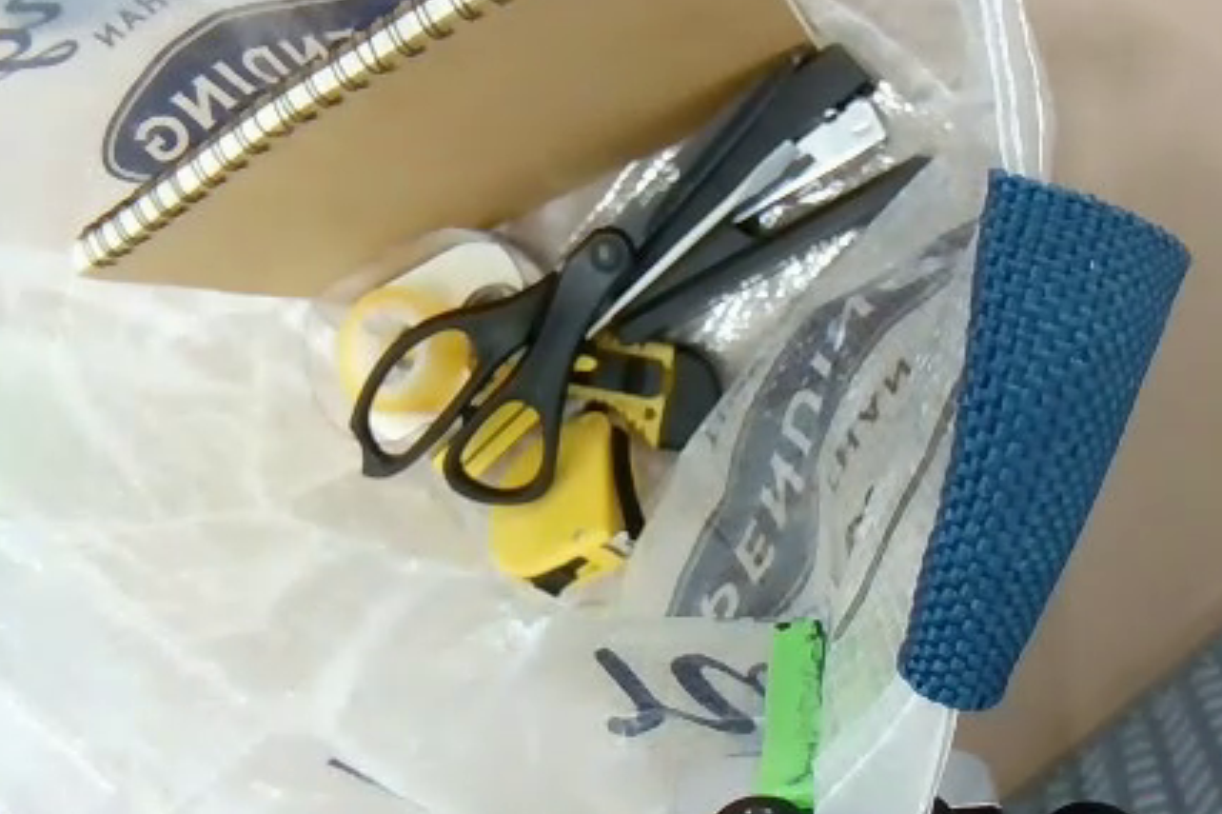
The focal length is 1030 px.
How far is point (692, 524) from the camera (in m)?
0.260
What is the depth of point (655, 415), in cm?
34.5
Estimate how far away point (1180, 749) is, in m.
0.307
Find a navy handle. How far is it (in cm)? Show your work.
Pixel: (1032, 435)
Endpoints: (931, 700), (1097, 202)
Size in pixels = sqrt((1097 - 931)**2 + (700 - 202)**2) = 525 px
Real size ~ 5.3 cm
Distance from the camera = focal length * real size / size in pixels = 1030 * 5.3 / 525 = 10.4 cm
